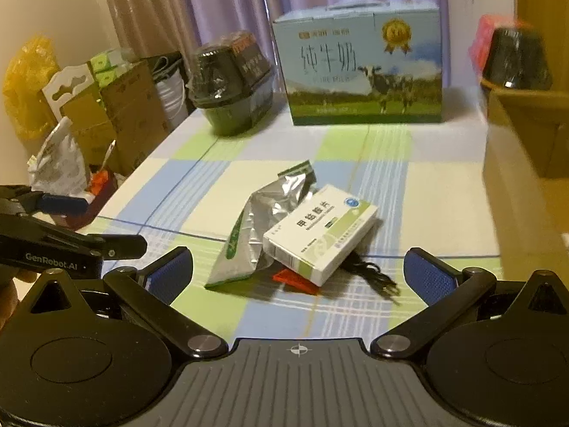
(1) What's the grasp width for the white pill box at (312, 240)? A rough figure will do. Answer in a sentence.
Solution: The span of the white pill box at (312, 240) from edge to edge is 8 centimeters.
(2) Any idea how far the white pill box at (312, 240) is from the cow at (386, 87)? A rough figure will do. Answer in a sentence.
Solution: The distance from the white pill box at (312, 240) to the cow at (386, 87) is 32 centimeters.
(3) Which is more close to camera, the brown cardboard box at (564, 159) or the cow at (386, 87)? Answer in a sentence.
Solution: In this photo, of the brown cardboard box at (564, 159) and the cow at (386, 87), the one closer to the camera is the brown cardboard box.
